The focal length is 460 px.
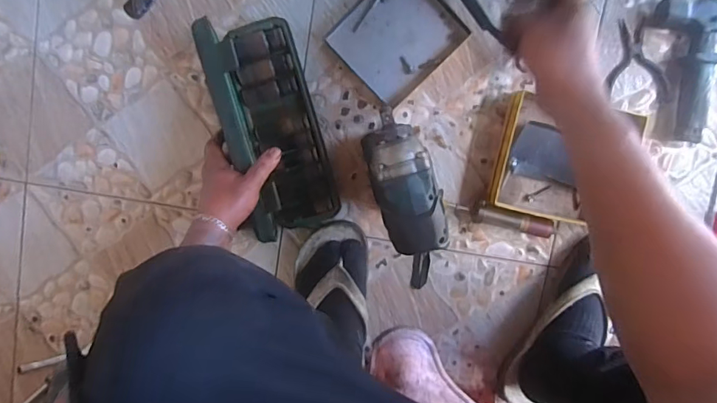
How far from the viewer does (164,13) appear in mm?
660

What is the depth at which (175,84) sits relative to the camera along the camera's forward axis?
2.237 feet

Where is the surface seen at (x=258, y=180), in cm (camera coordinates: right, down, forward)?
(-11.9, -2.5, 54.7)

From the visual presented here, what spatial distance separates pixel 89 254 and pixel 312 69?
44.8 centimetres

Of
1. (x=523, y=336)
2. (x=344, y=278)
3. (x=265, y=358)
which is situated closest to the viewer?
(x=265, y=358)

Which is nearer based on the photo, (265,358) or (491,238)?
(265,358)

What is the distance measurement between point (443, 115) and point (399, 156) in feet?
0.826

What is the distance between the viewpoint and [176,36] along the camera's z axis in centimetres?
66.8

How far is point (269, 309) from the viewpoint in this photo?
0.293 m

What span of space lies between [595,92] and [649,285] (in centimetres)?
15.2

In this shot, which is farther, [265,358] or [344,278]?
[344,278]

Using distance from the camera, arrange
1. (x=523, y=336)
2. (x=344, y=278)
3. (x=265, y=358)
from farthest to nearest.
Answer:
(x=523, y=336) > (x=344, y=278) > (x=265, y=358)

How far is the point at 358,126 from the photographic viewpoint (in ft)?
2.227

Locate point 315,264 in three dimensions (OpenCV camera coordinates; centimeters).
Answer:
(-6.3, 9.3, 67.5)

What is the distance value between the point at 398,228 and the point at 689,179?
0.492 meters

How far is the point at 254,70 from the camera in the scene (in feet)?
2.119

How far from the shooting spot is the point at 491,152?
67.6 cm

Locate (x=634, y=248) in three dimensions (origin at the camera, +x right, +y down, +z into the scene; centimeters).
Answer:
(20.2, 3.5, 34.1)

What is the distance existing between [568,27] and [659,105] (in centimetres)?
36.8

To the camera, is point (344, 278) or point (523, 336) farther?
point (523, 336)

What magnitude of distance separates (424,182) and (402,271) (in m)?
0.280

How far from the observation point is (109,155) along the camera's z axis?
0.696m

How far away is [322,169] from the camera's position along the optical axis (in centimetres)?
67.2
